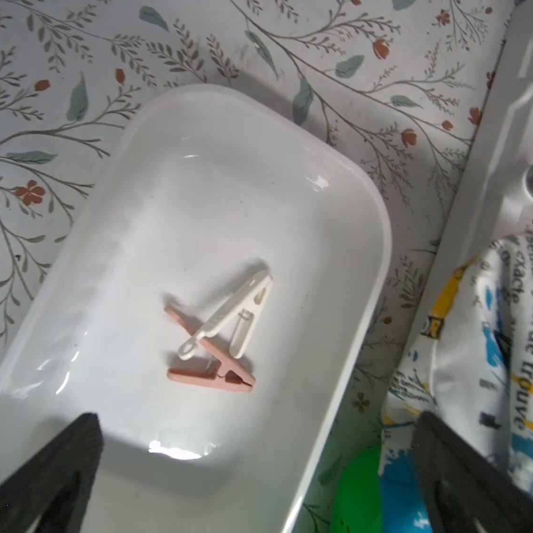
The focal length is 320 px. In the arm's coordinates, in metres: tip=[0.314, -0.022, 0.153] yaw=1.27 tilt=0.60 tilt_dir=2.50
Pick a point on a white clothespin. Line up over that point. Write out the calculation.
White clothespin: at (228, 310)
Going straight down, the gripper lands at: (214, 347)
Error right in the image ≈ 0.009 m
Error up in the image ≈ 0.023 m
Image right, in the arm's axes = (cos(yaw), sin(yaw)) = (cos(1.27), sin(1.27)) = (0.296, 0.955)
Image up, in the arm's axes = (-sin(yaw), cos(yaw)) = (-0.955, 0.296)
Move = error right * image right + error up * image up = 0.009 * (0.296, 0.955) + 0.023 * (-0.955, 0.296) = (-0.019, 0.015) m
Target = tip + move = (0.314, -0.022) + (-0.019, 0.015) = (0.295, -0.007) m
Distance to move = sqrt((-0.019)^2 + 0.015^2) = 0.024 m
Lined up before the move (within 0.02 m)? 0.024 >= 0.02, so no
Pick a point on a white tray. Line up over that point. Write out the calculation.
White tray: at (367, 201)
Going straight down, the gripper lands at: (214, 347)
Error right in the image ≈ 0.087 m
Error up in the image ≈ 0.085 m
Image right, in the arm's axes = (cos(yaw), sin(yaw)) = (cos(1.27), sin(1.27)) = (0.296, 0.955)
Image up, in the arm's axes = (-sin(yaw), cos(yaw)) = (-0.955, 0.296)
Move = error right * image right + error up * image up = 0.087 * (0.296, 0.955) + 0.085 * (-0.955, 0.296) = (-0.055, 0.108) m
Target = tip + move = (0.314, -0.022) + (-0.055, 0.108) = (0.259, 0.086) m
Distance to move = sqrt((-0.055)^2 + 0.108^2) = 0.121 m
Lined up before the move (within 0.02 m)? 0.121 >= 0.02, so no
